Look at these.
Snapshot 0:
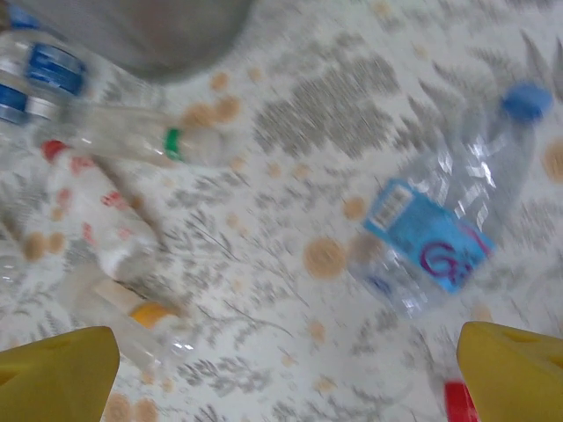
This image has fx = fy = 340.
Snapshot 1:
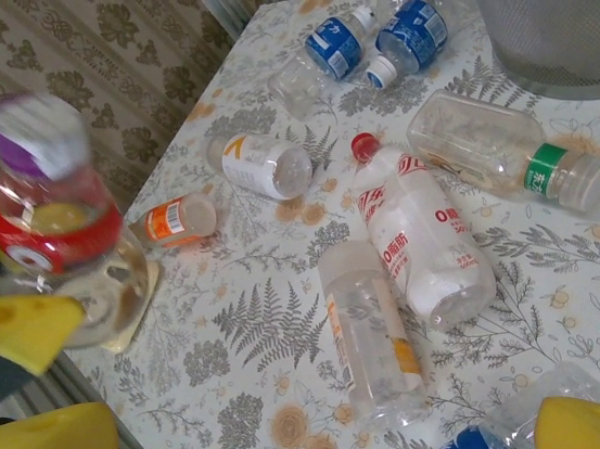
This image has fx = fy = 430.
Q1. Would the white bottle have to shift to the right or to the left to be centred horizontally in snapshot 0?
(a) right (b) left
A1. a

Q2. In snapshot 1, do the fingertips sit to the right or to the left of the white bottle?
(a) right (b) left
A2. b

